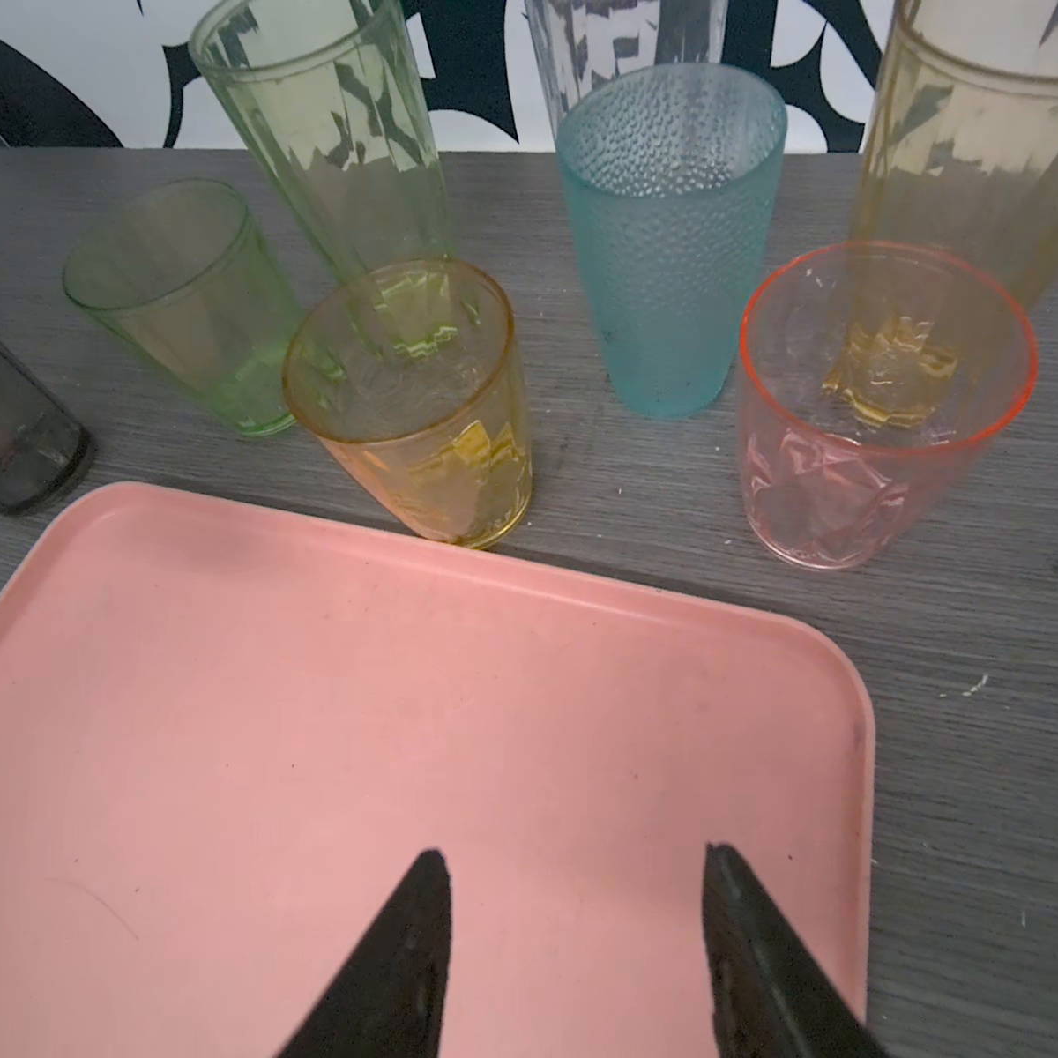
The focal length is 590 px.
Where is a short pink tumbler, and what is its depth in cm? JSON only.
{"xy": [836, 453], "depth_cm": 16.8}
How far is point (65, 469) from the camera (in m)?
0.320
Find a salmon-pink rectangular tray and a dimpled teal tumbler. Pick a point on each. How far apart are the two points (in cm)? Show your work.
Salmon-pink rectangular tray: pixel (242, 699), depth ≈ 24.8 cm
Dimpled teal tumbler: pixel (671, 141), depth ≈ 23.4 cm
Gap across the image ≈ 27.6 cm
Depth gap = 24.8 - 23.4 = 1.4 cm
Distance = √(gap across the image² + depth gap²) = √(27.6² + 1.4²) = 27.6 cm
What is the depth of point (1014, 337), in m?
0.173
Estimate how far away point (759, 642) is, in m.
0.228
